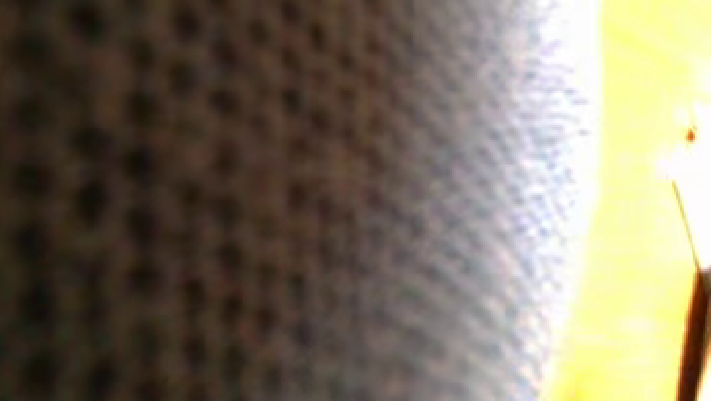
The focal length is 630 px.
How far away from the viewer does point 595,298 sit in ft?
1.47

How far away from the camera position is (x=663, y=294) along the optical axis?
518mm

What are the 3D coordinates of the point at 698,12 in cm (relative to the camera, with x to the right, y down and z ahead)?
(28.8, -15.9, 55.7)

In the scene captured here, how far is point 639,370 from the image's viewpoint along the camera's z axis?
1.623 feet

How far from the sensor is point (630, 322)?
0.48 meters

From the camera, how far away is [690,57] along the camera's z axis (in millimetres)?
546

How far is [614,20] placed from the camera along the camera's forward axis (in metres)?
0.46

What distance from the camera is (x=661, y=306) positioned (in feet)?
1.69

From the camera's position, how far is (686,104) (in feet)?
1.78

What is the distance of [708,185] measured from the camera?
566 mm

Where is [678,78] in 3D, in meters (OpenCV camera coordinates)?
(0.259, -0.099, 0.533)
